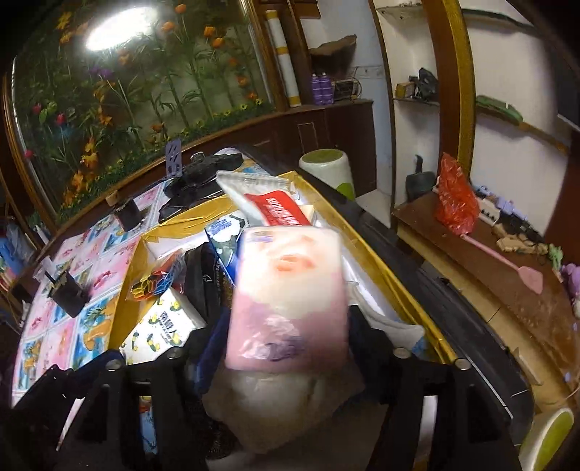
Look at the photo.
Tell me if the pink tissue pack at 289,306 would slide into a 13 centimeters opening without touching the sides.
yes
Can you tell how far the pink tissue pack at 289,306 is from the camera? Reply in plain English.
The estimated depth of the pink tissue pack at 289,306 from the camera is 0.10 meters.
